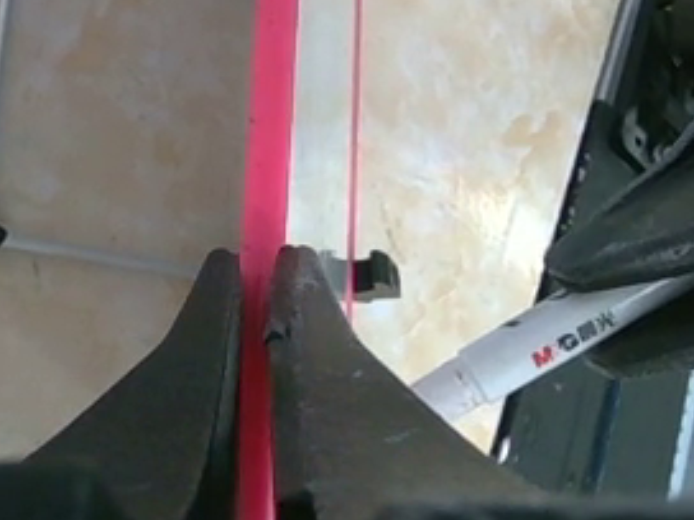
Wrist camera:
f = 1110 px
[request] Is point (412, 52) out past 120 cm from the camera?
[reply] no
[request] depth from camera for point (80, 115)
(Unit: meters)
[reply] Approximately 0.395 m.
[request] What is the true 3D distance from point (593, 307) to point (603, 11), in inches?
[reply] Roughly 19.2 in.
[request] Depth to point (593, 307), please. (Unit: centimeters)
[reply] It's about 18.0 cm away.
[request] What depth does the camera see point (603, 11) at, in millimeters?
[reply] The camera is 632 mm from point (603, 11).
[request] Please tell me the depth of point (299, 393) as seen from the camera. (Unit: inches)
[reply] Depth: 3.8 in.
